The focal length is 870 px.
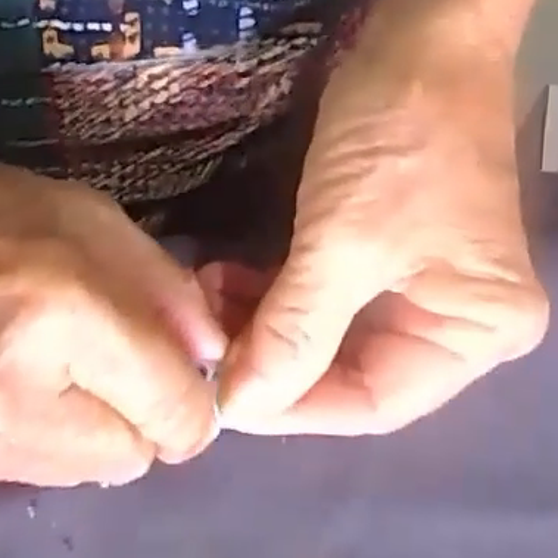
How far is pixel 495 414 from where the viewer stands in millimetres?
258

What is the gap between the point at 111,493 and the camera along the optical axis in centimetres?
24.5

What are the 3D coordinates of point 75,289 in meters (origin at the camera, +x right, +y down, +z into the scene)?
(-0.042, 0.002, 0.177)

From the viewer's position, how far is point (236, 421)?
223 millimetres

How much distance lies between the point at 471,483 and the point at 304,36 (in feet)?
0.446

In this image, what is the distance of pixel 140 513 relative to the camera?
0.801 feet

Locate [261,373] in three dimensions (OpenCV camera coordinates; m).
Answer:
(-0.005, 0.023, 0.215)

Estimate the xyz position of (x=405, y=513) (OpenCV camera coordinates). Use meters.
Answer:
(0.034, 0.064, 0.249)

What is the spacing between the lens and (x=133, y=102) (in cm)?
27.0

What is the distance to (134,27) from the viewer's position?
0.805 ft

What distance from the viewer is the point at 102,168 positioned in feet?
0.972

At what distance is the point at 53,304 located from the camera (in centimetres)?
17.6

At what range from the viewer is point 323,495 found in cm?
25.0
